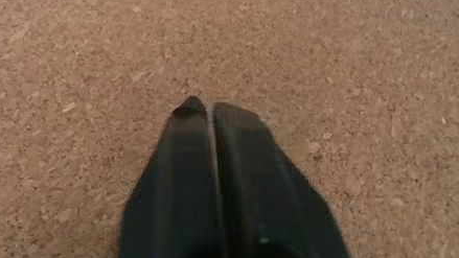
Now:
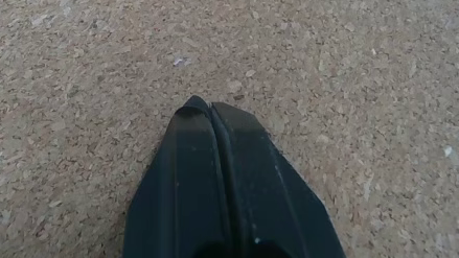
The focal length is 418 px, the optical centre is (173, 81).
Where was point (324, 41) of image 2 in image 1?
[395, 107]
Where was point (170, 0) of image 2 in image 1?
[252, 63]
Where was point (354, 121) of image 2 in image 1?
[427, 187]
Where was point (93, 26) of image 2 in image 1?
[185, 85]
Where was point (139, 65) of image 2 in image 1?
hidden
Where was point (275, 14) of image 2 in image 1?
[348, 79]
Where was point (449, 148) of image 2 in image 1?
out of view
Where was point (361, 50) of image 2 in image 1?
[430, 118]
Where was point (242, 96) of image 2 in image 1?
[320, 157]
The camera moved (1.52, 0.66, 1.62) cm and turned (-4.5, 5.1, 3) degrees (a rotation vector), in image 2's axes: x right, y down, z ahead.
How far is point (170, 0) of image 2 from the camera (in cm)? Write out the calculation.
Match in image 1: (252, 63)
Lens distortion: small
Corrected for the turn = (252, 63) rotated by (4.5, -5.1, -3) degrees = (213, 27)
Parallax in x = 213 - 170 = 43 px
Pixels from centre = 213 - 173 = 40 px
Depth = (focal length * move right - pixels from centre * move ahead) / parallax = (418 * 1.52 - 40 * 1.62) / 43 = (635.36 - 64.8) / 43 = 570.56 / 43 = 13.3 cm
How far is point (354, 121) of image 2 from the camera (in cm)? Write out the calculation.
Match in image 1: (427, 187)
Lens distortion: small
Corrected for the turn = (427, 187) rotated by (4.5, -5.1, -3) degrees = (379, 137)
Parallax in x = 379 - 354 = 25 px
Pixels from centre = 379 - 173 = 206 px
Depth = (focal length * move right - pixels from centre * move ahead) / parallax = (418 * 1.52 - 206 * 1.62) / 25 = (635.36 - 333.72) / 25 = 301.64 / 25 = 12.1 cm
